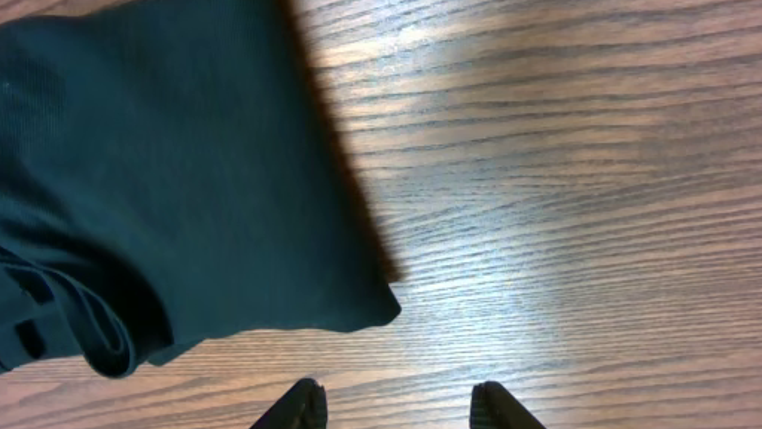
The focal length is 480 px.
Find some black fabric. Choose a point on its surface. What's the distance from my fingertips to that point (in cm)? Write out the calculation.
Where the fingertips would meet: pixel (395, 406), depth ≈ 9.5 cm
Black fabric: pixel (143, 230), depth ≈ 20.9 cm
Forward = object depth - fingertip depth = 20.9 - 9.5 = 11.4 cm
Right of the fingertips ≈ -11.0 cm
Down from the fingertips ≈ -3.4 cm
Total distance = √(forward² + right² + down²) = √(11.4² + (-11.0)² + (-3.4)²) = 16.2 cm
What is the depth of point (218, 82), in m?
0.18
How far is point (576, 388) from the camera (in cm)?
24.2
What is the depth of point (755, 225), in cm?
18.7
